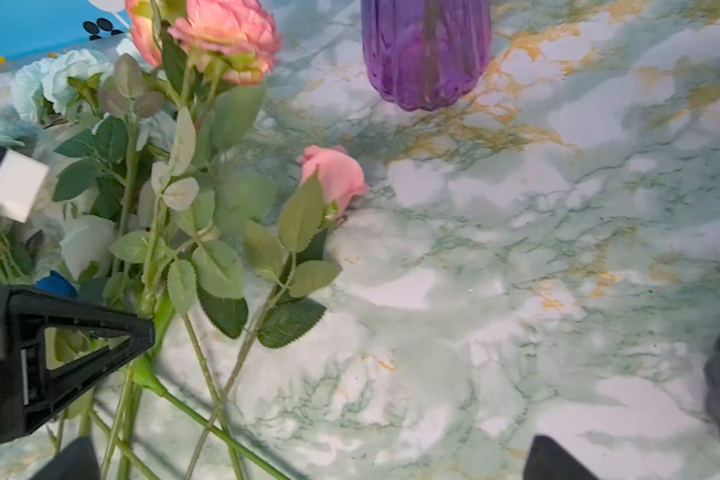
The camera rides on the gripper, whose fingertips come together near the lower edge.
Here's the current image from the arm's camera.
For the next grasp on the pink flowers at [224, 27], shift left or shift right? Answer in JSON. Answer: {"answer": "left"}
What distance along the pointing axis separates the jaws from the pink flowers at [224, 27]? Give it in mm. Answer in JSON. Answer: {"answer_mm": 188}
